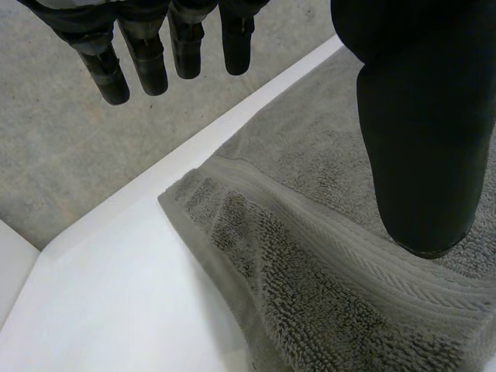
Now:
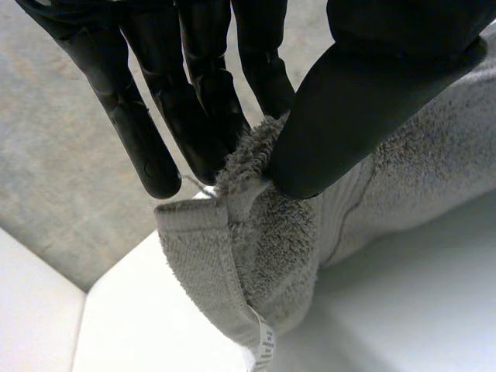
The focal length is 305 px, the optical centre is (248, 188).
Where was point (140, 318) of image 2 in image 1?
[86, 278]
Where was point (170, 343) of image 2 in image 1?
[111, 312]
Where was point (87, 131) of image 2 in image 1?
[46, 50]
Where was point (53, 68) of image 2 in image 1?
out of view
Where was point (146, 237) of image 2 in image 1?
[116, 191]
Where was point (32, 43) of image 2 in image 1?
out of view
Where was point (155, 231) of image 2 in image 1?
[127, 185]
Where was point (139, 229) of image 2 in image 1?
[108, 180]
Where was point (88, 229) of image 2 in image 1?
[46, 174]
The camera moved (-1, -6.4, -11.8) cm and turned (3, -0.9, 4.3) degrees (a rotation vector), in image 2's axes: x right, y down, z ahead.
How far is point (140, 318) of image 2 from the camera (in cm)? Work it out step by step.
Match in image 1: (86, 278)
Lens distortion: small
Corrected for the turn = (86, 278) rotated by (-3, 0.9, -4.3) degrees = (97, 307)
Shift in x = 97 - 140 = -43 px
Pixels from centre = 97 - 248 = -151 px
Depth = (focal length · move right - pixels from centre · move ahead) / shift = (305 · (-1) - (-151) · (-11.8)) / (-43) = (-305 - 1781.8) / (-43) = -2086.8 / (-43) = 48.5 cm
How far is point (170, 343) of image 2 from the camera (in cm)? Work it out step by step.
Match in image 1: (111, 312)
Lens distortion: small
Corrected for the turn = (111, 312) rotated by (-3, 0.9, -4.3) degrees = (124, 340)
Shift in x = 124 - 170 = -46 px
Pixels from centre = 124 - 248 = -124 px
Depth = (focal length · move right - pixels from centre · move ahead) / shift = (305 · (-1) - (-124) · (-11.8)) / (-46) = (-305 - 1463.2) / (-46) = -1768.2 / (-46) = 38.4 cm
